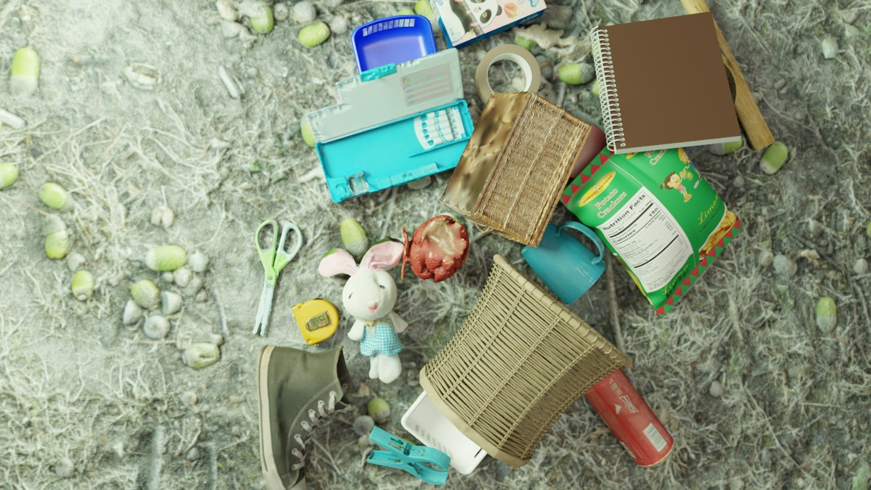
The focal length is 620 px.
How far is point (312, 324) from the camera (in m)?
0.892
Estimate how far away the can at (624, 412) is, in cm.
93.0
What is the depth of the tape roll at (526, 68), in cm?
92.1
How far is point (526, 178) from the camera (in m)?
0.808
